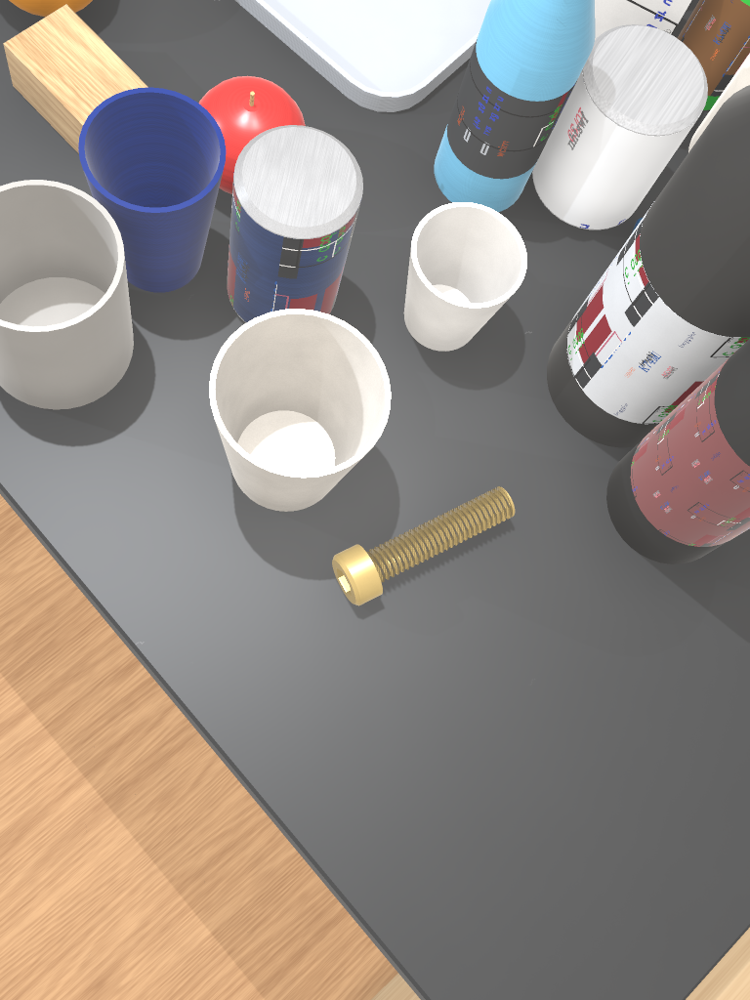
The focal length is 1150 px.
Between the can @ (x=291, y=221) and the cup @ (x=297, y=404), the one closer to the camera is the can.
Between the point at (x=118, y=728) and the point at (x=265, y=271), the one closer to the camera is the point at (x=265, y=271).
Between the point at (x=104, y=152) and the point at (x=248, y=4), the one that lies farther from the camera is the point at (x=248, y=4).
